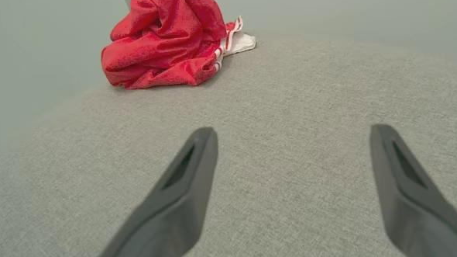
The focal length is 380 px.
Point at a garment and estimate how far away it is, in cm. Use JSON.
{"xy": [174, 36], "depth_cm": 46.9}
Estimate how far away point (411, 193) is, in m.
0.083
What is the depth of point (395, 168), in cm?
9.1
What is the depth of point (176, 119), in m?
0.383
